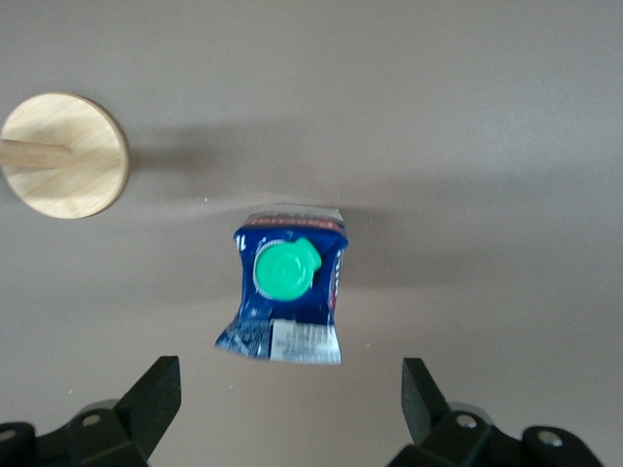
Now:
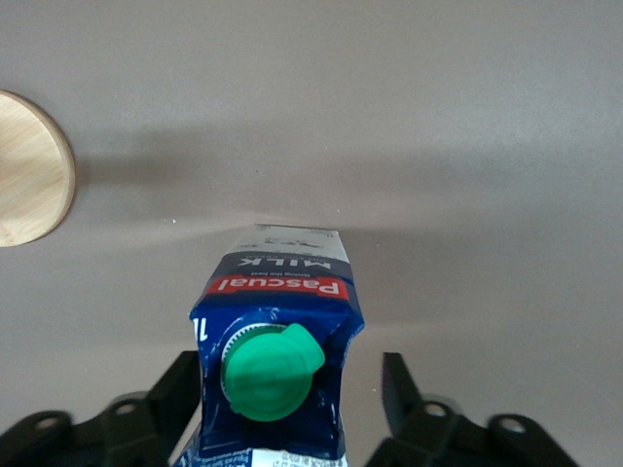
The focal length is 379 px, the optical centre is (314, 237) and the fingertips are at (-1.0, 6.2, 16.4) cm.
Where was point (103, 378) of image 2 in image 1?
[146, 330]
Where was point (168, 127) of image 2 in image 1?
[203, 124]
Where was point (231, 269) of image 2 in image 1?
[258, 216]
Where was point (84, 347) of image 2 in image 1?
[131, 303]
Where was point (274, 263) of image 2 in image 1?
[287, 215]
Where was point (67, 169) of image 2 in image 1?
[123, 157]
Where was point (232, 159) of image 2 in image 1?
[253, 150]
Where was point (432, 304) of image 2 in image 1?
[420, 271]
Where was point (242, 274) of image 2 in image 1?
[267, 218]
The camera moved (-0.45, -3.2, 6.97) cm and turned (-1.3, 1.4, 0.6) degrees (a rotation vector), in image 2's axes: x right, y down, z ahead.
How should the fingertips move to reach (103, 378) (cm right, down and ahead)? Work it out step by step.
In image 1: (146, 330)
Lens distortion: small
Without the rotation = (146, 330) rotated by (1.3, -1.4, -0.6) degrees = (137, 324)
Shift in y = 324 - 378 = -54 px
Pixels from centre = 324 - 237 = 87 px
Depth = (focal length * move down - pixels from centre * move ahead) / shift = (379 * (-3.2) - 87 * 6.97) / (-54) = (-1212.8 - 606.39) / (-54) = -1819.19 / (-54) = 33.7 cm
Right of the camera ~ -19.0 cm
Down from the camera ~ 12.7 cm
From the fingertips = (right, down, depth) - fingertips = (-19.0, 12.7, 33.7) - (-1.0, 6.2, 16.4) = (-18.0, 6.5, 17.3) cm
Between the fingers? no
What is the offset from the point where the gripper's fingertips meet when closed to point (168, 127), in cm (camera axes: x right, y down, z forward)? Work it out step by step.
In image 1: (203, 124)
Lens distortion: small
Without the rotation = (203, 124) rotated by (1.3, -1.4, -0.6) degrees = (191, 115)
Shift in x = 191 - 168 = 23 px
Pixels from centre = 191 - 314 = -123 px
Depth = (focal length * move right - pixels from centre * move ahead) / shift = (379 * (-0.45) - (-123) * 6.97) / 23 = (-170.55 - (-857.31)) / 23 = 686.76 / 23 = 29.9 cm
Right of the camera = (x - centre x) * depth / focal length = (168 - 314) * 29.9 / 379 = -11.5 cm
Down from the camera = (y - centre y) * depth / focal length = (127 - 237) * 29.9 / 379 = -8.7 cm
From the fingertips = (right, down, depth) - fingertips = (-11.5, -8.7, 29.9) - (-1.0, 6.2, 16.4) = (-10.5, -14.9, 13.5) cm
Between the fingers? no
